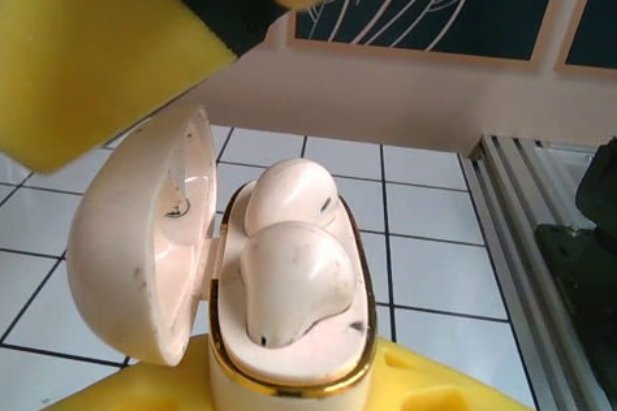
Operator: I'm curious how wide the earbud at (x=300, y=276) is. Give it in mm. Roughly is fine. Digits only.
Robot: 14
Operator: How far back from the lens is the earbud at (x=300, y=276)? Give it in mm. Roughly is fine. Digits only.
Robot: 61
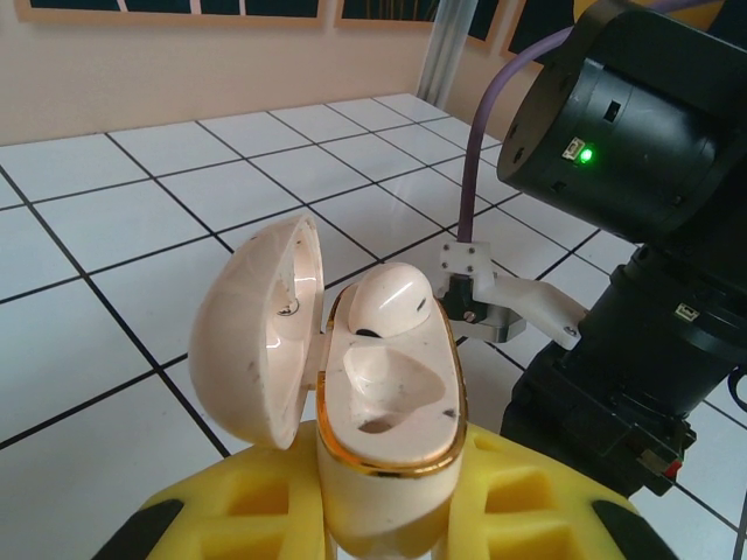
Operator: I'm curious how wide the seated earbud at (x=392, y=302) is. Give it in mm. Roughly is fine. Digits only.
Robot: 14
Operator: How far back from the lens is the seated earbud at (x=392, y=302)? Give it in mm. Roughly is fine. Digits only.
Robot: 81
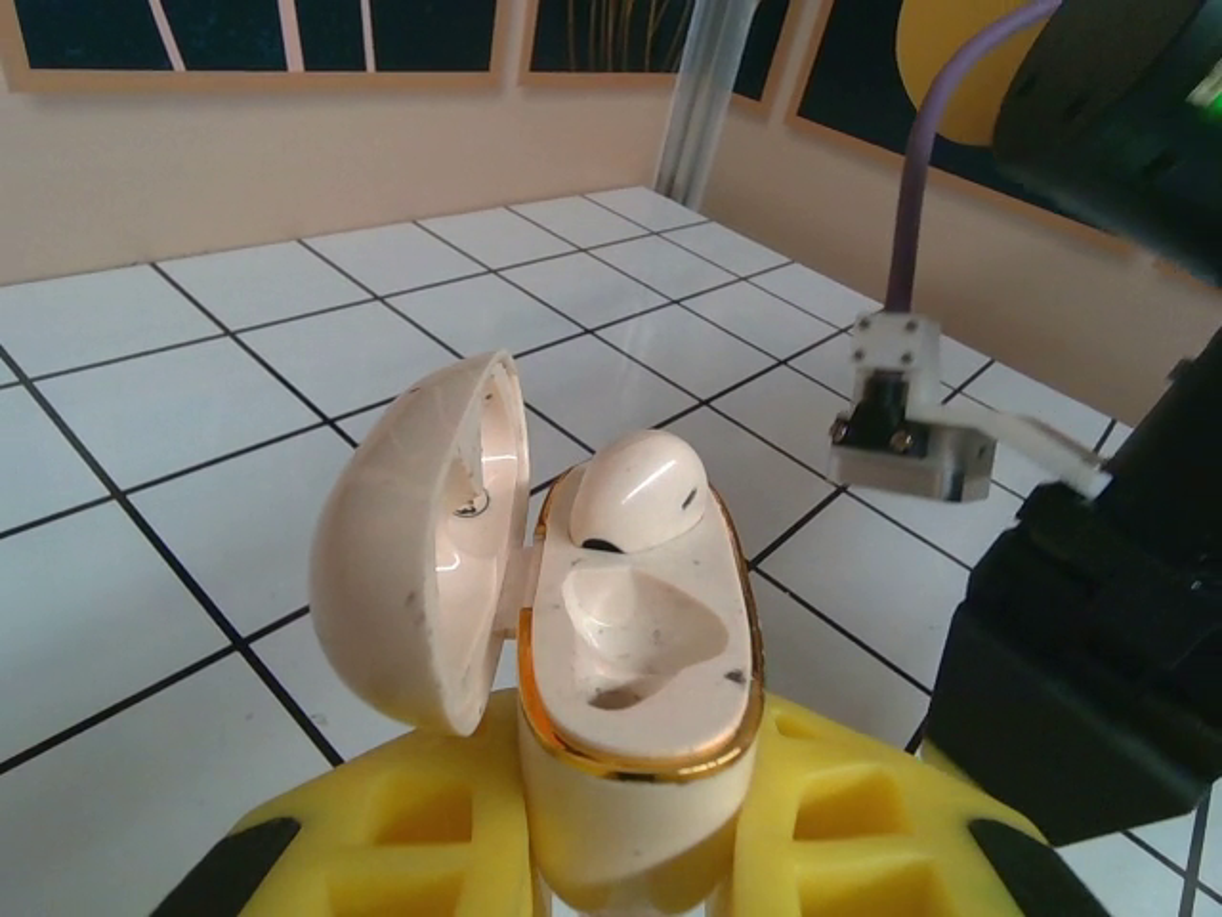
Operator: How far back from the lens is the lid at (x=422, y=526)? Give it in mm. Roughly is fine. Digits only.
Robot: 59
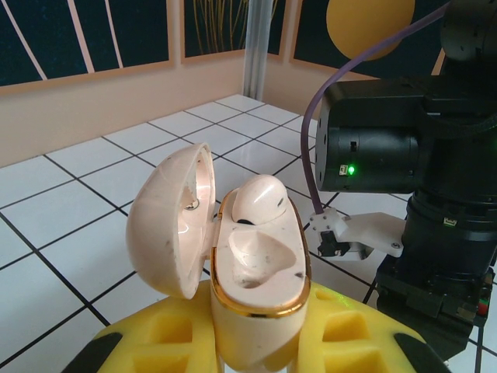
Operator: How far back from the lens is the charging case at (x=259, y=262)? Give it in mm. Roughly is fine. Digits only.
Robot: 73
